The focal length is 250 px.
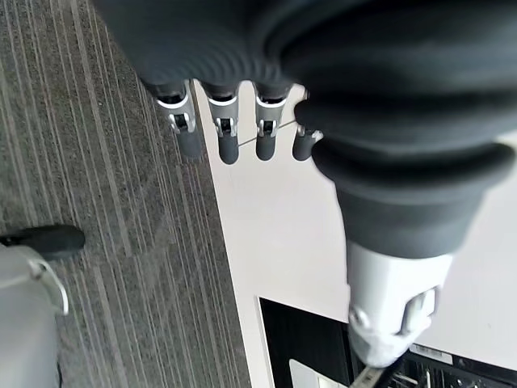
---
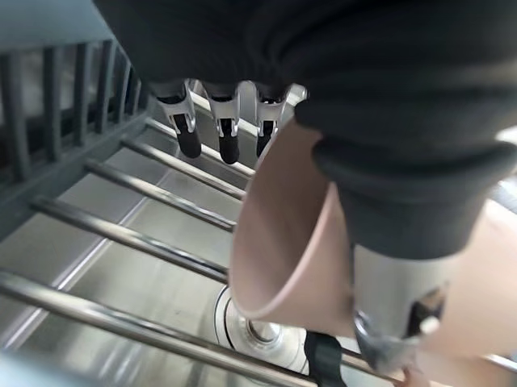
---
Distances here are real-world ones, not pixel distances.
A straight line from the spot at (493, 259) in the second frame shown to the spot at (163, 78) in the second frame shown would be 4.4 in long.
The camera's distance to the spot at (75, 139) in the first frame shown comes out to 20.8 in.
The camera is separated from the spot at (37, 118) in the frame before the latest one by 19.3 in.
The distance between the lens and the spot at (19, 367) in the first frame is 5.4 in.
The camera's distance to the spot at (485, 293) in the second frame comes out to 2.9 in.
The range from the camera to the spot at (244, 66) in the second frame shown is 2.5 in.
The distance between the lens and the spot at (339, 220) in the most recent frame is 2.4 in.
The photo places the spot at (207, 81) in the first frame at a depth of 2.8 in.
